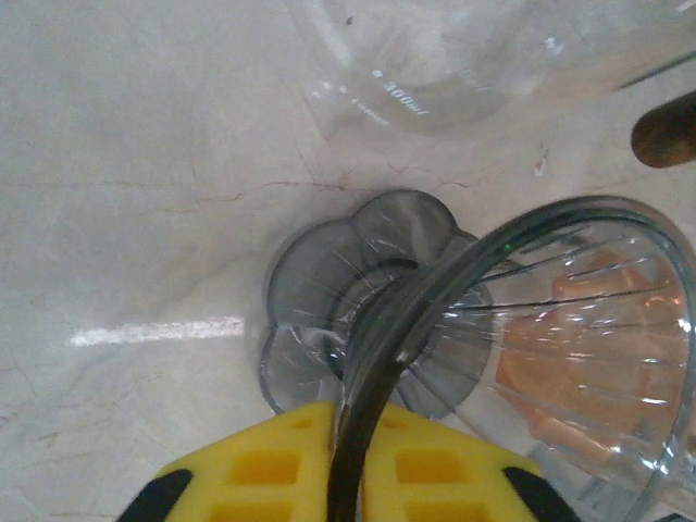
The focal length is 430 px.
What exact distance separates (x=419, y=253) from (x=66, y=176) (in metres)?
0.112

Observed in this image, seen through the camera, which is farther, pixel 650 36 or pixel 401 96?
pixel 650 36

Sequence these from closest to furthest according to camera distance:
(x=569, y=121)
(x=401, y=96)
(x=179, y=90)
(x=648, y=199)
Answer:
(x=179, y=90) < (x=401, y=96) < (x=569, y=121) < (x=648, y=199)

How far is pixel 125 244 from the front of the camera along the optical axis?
0.403 feet

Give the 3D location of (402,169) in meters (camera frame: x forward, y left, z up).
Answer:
(0.151, -0.022, 0.033)

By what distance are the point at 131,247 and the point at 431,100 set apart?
109mm

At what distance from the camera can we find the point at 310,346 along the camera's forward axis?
0.150 metres

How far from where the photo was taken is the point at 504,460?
64 millimetres

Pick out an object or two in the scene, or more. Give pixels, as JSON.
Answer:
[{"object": "clear glass carafe", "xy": [435, 65]}]

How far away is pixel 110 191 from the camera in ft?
0.386

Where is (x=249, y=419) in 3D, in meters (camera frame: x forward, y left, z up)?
(0.154, 0.033, -0.057)

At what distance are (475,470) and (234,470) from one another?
0.036m

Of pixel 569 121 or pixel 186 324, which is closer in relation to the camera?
pixel 186 324

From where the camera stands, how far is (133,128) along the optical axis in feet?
0.380

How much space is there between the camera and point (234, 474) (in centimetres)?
6.4

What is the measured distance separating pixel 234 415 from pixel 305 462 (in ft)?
0.313

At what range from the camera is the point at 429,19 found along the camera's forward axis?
0.140 meters

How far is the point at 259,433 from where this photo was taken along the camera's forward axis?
0.242 feet
